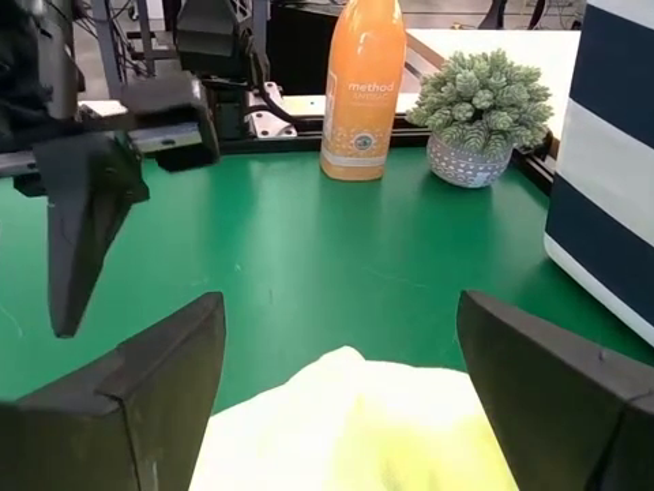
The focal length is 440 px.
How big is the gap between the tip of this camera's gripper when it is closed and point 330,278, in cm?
28.3

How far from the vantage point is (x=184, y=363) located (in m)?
0.08

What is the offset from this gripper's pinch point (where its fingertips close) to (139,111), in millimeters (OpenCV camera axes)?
(-78, -72, 63)

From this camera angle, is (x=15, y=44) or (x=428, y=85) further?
(x=428, y=85)

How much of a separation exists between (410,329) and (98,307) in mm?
249

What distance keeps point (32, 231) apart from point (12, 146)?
274 mm

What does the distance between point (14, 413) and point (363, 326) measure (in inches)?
12.76

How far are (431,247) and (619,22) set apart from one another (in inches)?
8.80

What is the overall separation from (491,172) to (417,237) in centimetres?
12.9

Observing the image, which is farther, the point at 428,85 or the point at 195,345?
the point at 428,85

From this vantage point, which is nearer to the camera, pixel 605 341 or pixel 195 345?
pixel 195 345

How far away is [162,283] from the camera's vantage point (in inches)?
14.52

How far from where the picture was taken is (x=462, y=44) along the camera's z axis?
0.93 meters

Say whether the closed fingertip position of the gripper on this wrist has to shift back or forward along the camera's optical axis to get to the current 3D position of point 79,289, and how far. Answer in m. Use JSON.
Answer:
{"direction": "forward", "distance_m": 0.063}

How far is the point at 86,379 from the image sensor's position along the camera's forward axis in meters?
0.06

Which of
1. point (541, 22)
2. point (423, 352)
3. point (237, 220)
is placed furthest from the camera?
point (541, 22)

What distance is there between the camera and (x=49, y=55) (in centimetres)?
18.5

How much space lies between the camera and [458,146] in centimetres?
48.4

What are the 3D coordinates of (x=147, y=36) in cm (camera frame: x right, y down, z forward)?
(-109.6, -128.0, 261.7)

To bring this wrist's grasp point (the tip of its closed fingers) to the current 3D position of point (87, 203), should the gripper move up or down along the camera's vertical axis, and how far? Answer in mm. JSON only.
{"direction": "up", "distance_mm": 35}

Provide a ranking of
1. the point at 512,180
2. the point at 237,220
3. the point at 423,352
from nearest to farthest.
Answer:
the point at 423,352 < the point at 237,220 < the point at 512,180

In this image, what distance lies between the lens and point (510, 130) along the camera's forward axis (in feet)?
1.50

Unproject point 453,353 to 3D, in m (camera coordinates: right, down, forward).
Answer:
(0.095, 0.082, 0.341)

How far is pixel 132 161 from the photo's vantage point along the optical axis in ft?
0.62

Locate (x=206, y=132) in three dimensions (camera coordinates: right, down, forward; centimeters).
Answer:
(-5.4, -5.0, 19.4)

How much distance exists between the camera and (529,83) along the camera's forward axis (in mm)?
465

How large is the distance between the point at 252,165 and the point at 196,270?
190 mm
